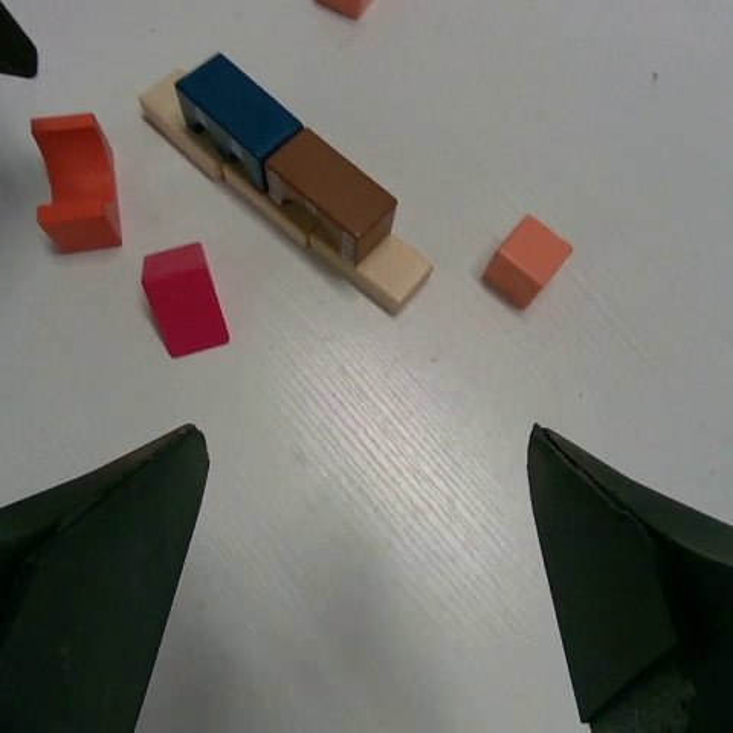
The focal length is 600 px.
If you rotated the image a half turn, which side of the red-orange block near (532,255) would the blue block near (223,103) be on, right or left?
right
Is the red-orange block near (532,255) closer to the image's left edge than to its right edge?
no
If a horizontal line sweeps up the photo from its bottom edge, which would it touch first, the blue block near (223,103) or the red block near (179,286)?
the red block
